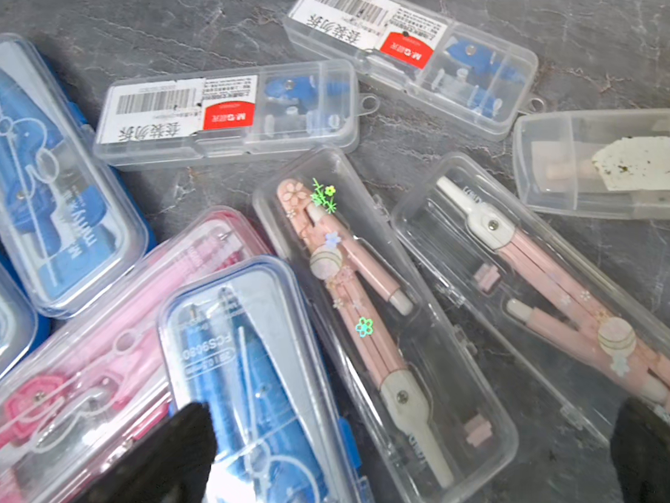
Q1. For this image, determine the depth of the spot at pixel (668, 27). Measure in cm.
A1. About 17.0 cm.

Q2. How far off is the spot at pixel (257, 310) from whoever took this picture? Measure in cm.
A2. Looks like 15.8 cm.

Q3. I need to know: is the spot at pixel (193, 3) nearer the camera than the spot at pixel (437, 496) is? Write 1 for yes and 0 for no.
A3. 0

